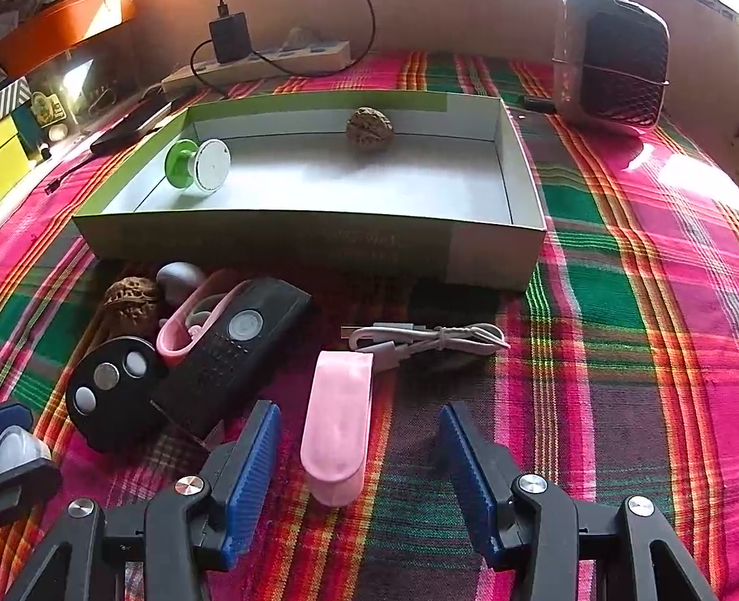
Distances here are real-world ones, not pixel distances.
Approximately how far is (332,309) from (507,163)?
0.140 m

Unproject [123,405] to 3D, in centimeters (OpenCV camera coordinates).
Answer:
(-9.0, 3.8, 11.6)

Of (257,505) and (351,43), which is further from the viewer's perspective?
(351,43)

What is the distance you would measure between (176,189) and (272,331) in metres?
0.169

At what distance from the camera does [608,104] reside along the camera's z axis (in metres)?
0.251

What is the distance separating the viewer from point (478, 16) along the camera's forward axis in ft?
1.334

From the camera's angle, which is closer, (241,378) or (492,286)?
(241,378)

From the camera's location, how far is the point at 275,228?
0.156m

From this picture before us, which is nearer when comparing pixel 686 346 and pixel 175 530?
pixel 175 530

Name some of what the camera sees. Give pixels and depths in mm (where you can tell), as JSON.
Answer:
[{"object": "cable", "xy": [434, 338]}, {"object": "flashlight", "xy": [234, 354], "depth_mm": 121}, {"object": "box", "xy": [521, 188], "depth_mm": 175}, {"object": "key fob", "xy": [110, 388], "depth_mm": 110}, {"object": "spool", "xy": [197, 166], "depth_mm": 203}, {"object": "table", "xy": [671, 332], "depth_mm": 141}]

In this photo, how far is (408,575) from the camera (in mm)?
92

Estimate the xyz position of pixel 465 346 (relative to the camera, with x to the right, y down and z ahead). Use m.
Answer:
(0.035, 0.016, 0.134)

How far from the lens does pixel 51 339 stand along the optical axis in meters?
0.157

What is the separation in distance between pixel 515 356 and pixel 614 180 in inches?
7.21

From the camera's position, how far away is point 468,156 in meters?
0.234

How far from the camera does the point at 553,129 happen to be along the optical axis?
276 mm

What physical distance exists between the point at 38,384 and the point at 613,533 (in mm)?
234

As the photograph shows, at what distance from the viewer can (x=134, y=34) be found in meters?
0.442
